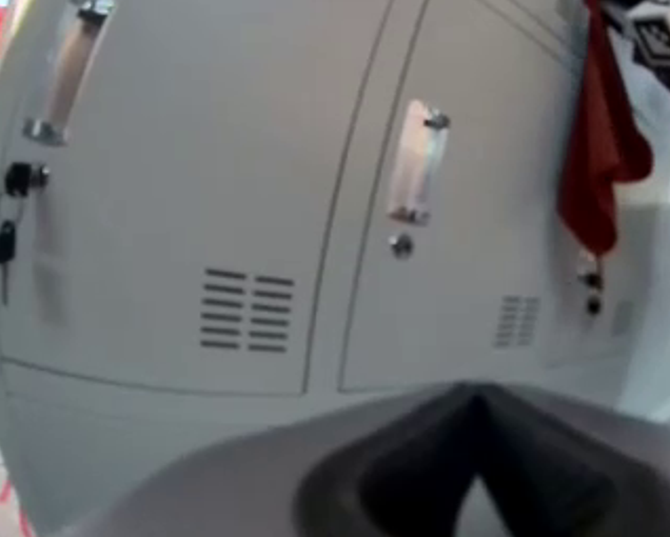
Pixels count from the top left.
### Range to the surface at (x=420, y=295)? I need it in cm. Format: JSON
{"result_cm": 29.6}

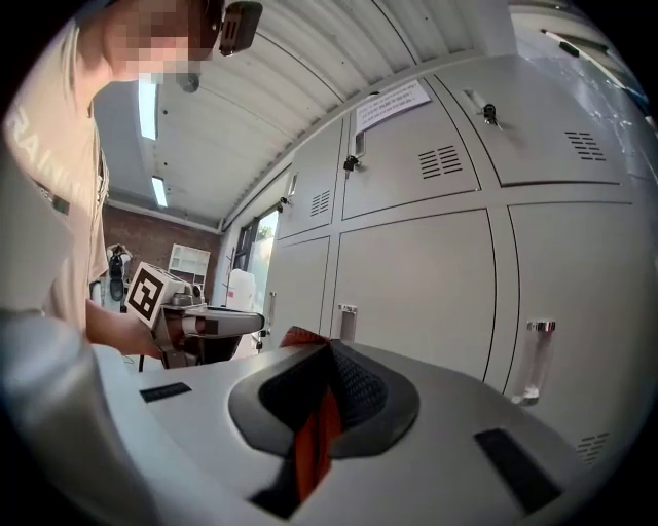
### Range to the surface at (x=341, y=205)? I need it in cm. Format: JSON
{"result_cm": 34.4}

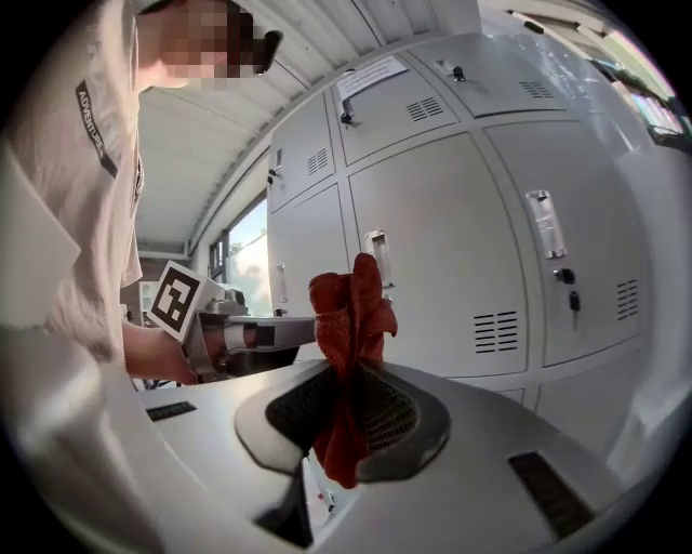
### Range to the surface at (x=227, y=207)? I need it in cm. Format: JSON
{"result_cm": 201.6}

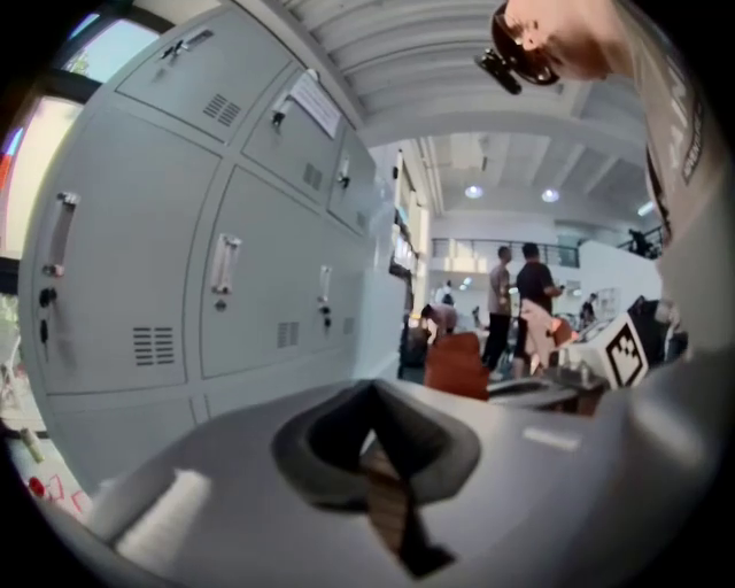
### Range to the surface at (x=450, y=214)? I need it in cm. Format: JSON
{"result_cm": 579.5}

